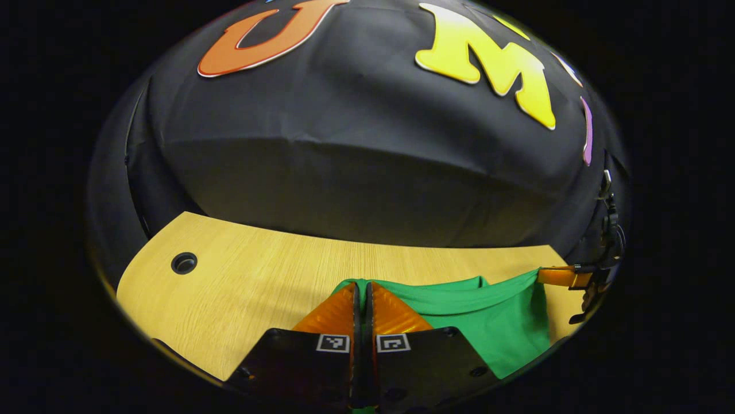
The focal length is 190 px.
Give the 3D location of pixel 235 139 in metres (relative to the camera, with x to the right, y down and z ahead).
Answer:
(-0.192, -0.115, 0.199)

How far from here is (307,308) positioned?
187mm

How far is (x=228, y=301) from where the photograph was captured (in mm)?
157

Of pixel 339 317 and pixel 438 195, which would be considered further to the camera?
pixel 438 195

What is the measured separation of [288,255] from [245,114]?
251 millimetres

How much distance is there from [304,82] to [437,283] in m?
0.387

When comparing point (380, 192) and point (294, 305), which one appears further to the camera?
point (380, 192)

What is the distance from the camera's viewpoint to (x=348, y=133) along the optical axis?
0.684 feet

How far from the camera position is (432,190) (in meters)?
0.254

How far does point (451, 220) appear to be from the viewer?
28.7cm

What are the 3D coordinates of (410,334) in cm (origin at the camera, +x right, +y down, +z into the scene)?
(2.1, 6.6, 6.4)

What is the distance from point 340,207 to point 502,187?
0.282 meters

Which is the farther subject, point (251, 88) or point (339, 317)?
point (251, 88)

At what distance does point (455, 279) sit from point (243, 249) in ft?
1.188

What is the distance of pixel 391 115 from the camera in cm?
19.9

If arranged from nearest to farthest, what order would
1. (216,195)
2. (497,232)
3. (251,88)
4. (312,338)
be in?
1. (312,338)
2. (251,88)
3. (216,195)
4. (497,232)

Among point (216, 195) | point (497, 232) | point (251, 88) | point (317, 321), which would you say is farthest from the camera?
point (497, 232)

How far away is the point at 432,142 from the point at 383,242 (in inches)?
7.82

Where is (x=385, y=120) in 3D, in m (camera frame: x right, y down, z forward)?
(0.024, -0.124, 0.201)

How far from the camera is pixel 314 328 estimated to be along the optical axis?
0.076m

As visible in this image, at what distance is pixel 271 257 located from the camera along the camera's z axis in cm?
24.8

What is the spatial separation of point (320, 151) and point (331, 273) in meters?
0.192

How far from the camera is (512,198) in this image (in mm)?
273
